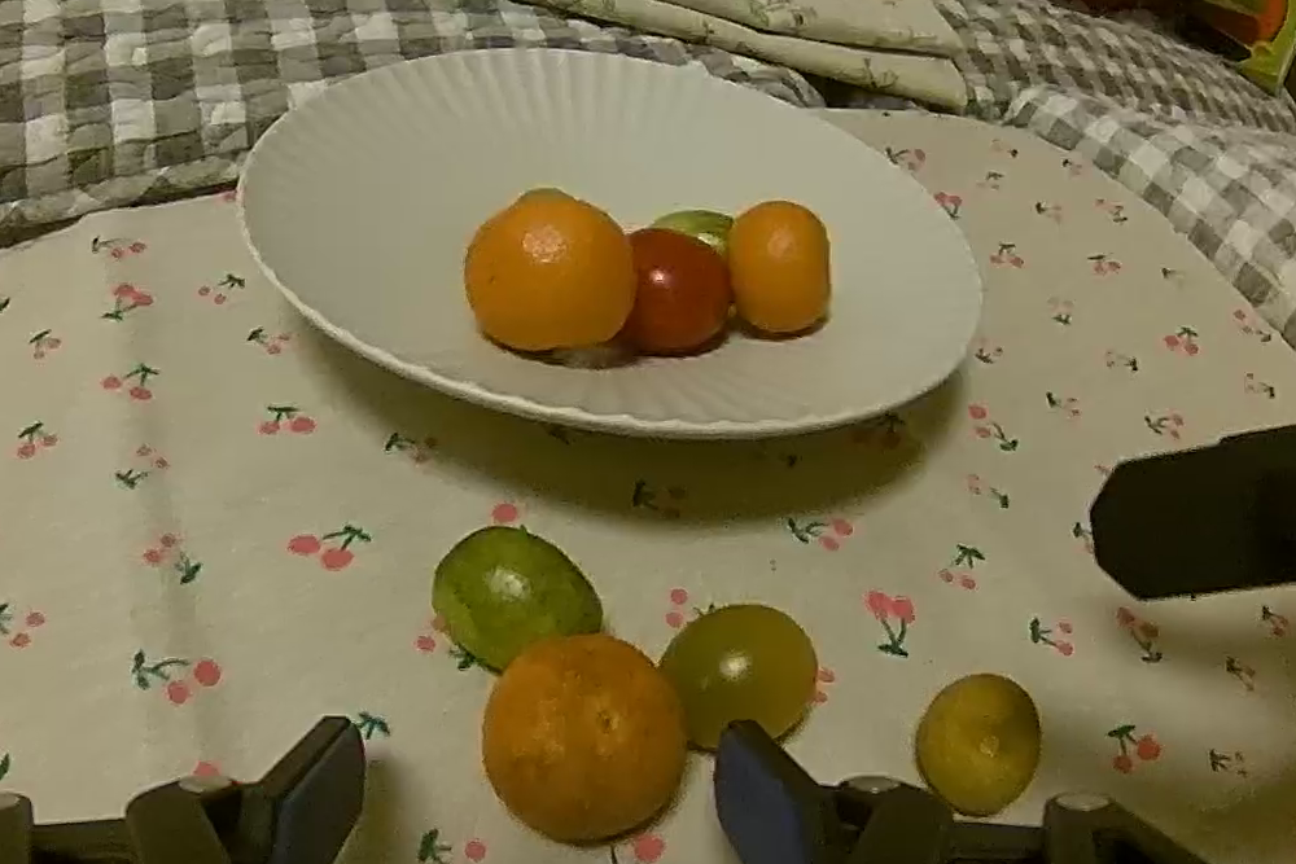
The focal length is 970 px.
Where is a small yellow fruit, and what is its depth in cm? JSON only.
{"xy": [979, 744], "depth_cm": 17.3}
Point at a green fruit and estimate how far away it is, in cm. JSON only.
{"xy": [516, 595], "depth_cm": 18.6}
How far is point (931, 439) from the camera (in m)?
0.263
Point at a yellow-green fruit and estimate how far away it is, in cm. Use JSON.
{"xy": [739, 675], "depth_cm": 17.9}
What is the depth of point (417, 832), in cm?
17.0
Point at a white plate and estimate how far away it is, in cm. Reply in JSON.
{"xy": [399, 187], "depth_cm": 28.7}
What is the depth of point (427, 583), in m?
0.210
